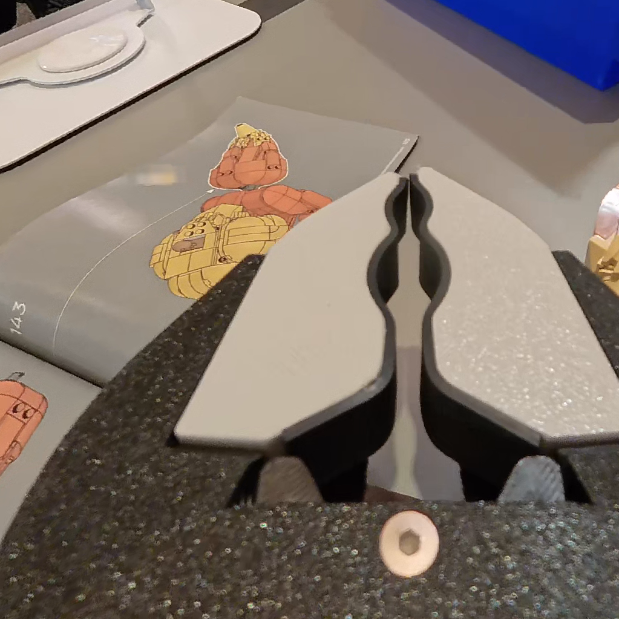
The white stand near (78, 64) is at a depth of 358mm.
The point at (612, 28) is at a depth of 201mm.
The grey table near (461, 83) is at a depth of 272mm.
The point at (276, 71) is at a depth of 324mm.
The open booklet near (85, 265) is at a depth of 219mm.
